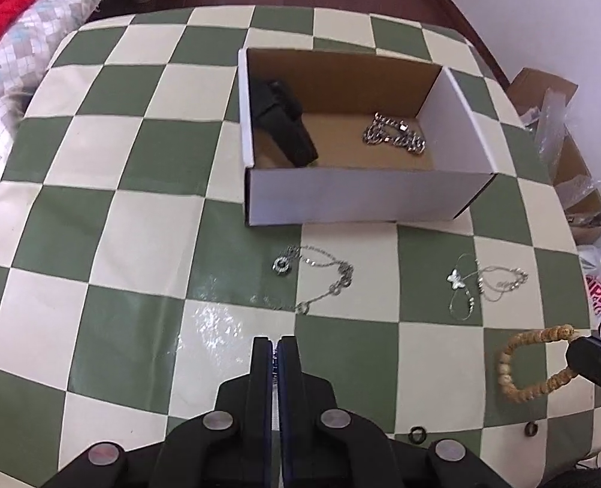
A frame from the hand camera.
<question>What is the direct line distance between the open cardboard box at (x=363, y=197) and the point at (x=396, y=338)?</question>
<answer>10.3 centimetres</answer>
<question>Please report how much more distance separates the camera from the butterfly charm at (x=456, y=279) than from the point at (x=180, y=414).</question>
<answer>7.0 centimetres</answer>
<question>In terms of depth, which comes first from the camera: the point at (x=250, y=423) or the open cardboard box at (x=363, y=197)?</question>
<answer>the point at (x=250, y=423)</answer>
<question>Tell me which of the point at (x=40, y=356) and the checkered tablecloth at (x=124, y=180) is more distant from the lens.</question>
<answer>the checkered tablecloth at (x=124, y=180)</answer>
<question>Is the point at (x=260, y=157) or is the point at (x=299, y=27) the farther one from the camera?</question>
<answer>the point at (x=299, y=27)</answer>
<question>does the point at (x=303, y=379) exceed 6 centimetres in distance from the camera
Yes or no?</question>
<answer>yes</answer>
